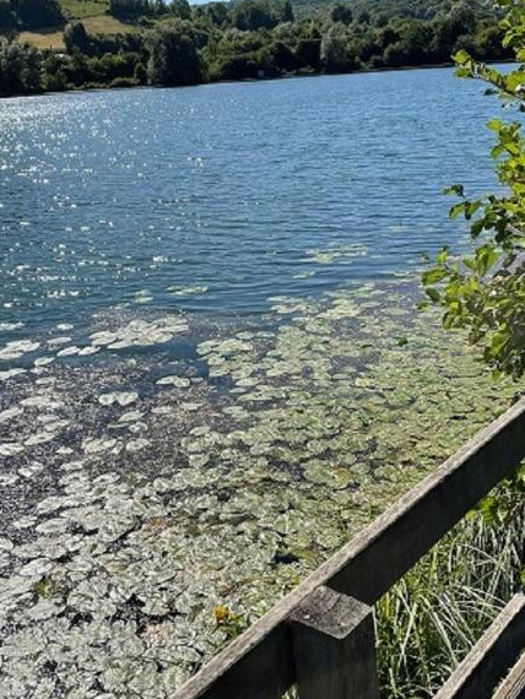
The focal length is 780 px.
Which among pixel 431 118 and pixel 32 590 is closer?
pixel 32 590

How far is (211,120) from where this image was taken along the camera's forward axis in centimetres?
6444

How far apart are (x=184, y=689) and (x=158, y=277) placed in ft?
51.9

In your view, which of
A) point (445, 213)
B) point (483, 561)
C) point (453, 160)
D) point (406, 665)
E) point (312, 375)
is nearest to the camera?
point (406, 665)

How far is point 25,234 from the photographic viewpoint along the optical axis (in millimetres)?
23255

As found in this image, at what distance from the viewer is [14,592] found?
6.31 metres

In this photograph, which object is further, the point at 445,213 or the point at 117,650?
the point at 445,213

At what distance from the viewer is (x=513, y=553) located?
17.9 feet

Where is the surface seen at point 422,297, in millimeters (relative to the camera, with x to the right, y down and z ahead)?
(2846, -944, 14155)

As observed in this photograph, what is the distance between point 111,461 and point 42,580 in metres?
2.14

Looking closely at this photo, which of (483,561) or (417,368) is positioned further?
(417,368)

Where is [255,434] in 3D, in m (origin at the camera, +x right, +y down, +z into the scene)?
(-0.08, 0.96, 9.01)

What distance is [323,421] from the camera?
9309 mm

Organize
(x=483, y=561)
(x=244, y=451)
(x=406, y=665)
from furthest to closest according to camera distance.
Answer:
(x=244, y=451)
(x=483, y=561)
(x=406, y=665)

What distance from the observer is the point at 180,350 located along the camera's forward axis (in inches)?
476

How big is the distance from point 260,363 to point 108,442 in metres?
3.09

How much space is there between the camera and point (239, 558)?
22.0 ft

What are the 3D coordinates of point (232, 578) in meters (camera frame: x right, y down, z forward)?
(-0.25, 1.84, 6.44)

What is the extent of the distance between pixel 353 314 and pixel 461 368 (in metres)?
3.07

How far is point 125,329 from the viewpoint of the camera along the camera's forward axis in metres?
13.4

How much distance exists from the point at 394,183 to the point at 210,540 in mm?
23174

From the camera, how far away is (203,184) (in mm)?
30970

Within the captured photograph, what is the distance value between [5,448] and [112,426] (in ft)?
4.12
